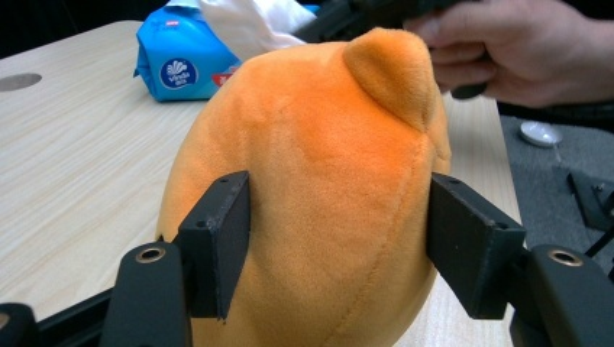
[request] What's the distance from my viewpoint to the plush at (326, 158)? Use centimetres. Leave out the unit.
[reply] 10
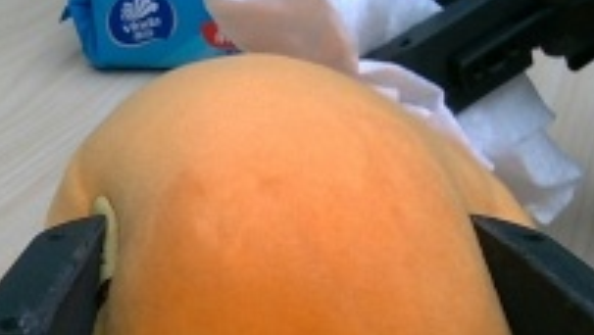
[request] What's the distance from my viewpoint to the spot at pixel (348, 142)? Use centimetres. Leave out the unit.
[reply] 9
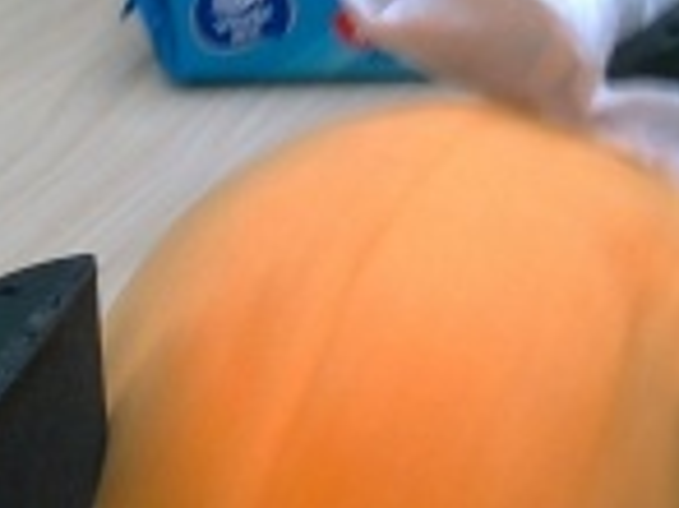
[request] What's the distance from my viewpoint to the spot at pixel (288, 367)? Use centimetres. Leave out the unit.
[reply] 11
